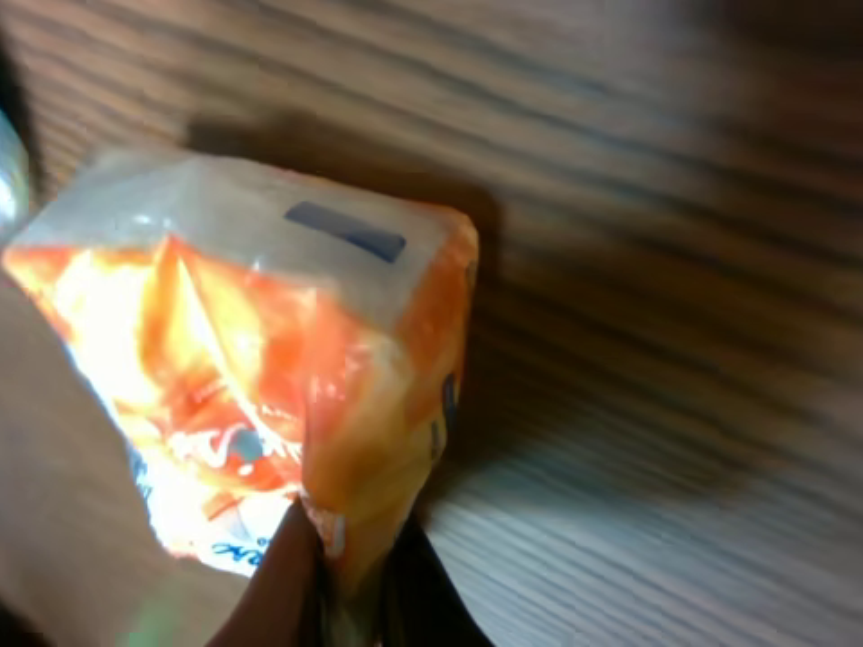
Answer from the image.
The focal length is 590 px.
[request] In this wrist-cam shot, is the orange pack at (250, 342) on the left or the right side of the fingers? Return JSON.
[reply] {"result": "left"}
